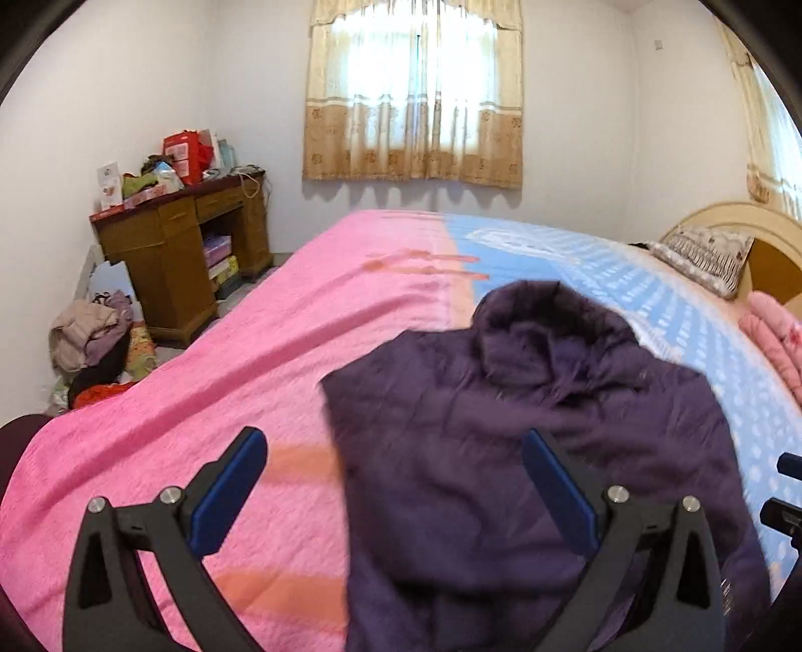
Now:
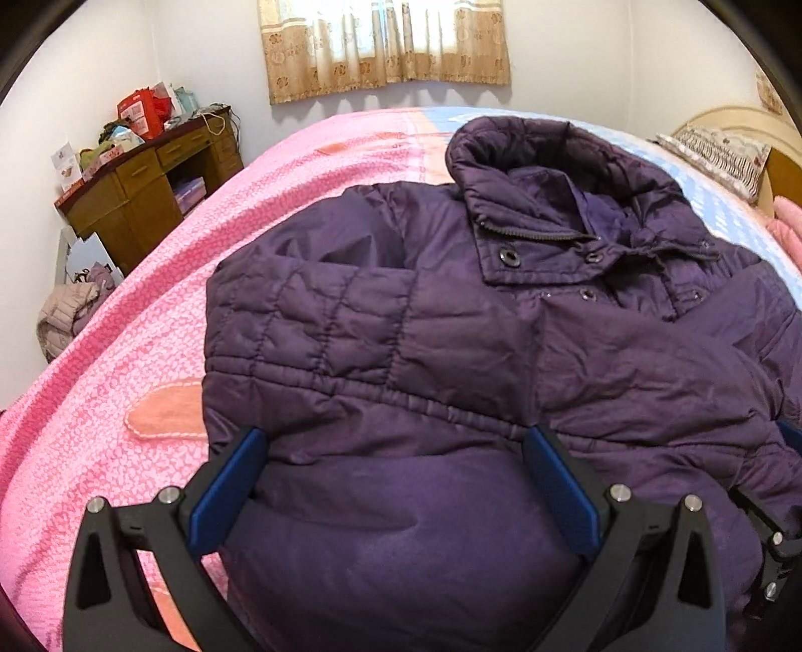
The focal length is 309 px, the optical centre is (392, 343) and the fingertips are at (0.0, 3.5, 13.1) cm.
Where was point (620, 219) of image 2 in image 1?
[582, 359]
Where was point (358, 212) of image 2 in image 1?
[416, 357]
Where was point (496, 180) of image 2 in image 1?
[502, 346]
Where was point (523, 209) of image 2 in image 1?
[515, 364]
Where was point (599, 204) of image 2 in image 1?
[568, 349]
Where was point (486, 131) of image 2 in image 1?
[499, 303]
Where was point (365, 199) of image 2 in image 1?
[416, 344]
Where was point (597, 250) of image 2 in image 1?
[556, 389]
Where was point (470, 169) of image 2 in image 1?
[487, 335]
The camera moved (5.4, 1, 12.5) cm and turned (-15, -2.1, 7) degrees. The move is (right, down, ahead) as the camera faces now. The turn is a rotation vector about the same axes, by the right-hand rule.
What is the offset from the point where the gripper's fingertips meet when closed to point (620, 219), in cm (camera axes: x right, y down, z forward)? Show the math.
In image 1: (582, 359)
Lens distortion: too large to triangulate
Depth by eye ~ 20.3 cm
Right of the camera ~ 20.3 cm
Down from the camera ~ -11.0 cm
Offset = (right, down, depth) - fingertips = (20.3, -11.0, 20.3) - (0.0, 3.5, 13.1) = (20.3, -14.5, 7.2) cm
If I closed now, would that point be between the fingertips? no
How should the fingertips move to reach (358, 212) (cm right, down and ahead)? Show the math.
In image 1: (416, 357)
Lens distortion: small
Without the rotation = (416, 357) rotated by (15, 2.1, -7) degrees = (425, 271)
Shift in x = 425 - 358 = 67 px
Pixels from centre = 425 - 392 = 33 px
Depth = (focal length * move right - pixels from centre * move ahead) / shift = (309 * 5.4 - 33 * 12.5) / 67 = (1668.6 - 412.5) / 67 = 1256.1 / 67 = 18.7 cm
Right of the camera ~ -2.3 cm
Down from the camera ~ -8.5 cm
Offset = (right, down, depth) - fingertips = (-2.3, -8.5, 18.7) - (0.0, 3.5, 13.1) = (-2.3, -12.0, 5.6) cm
If I closed now, would that point be between the fingertips? no
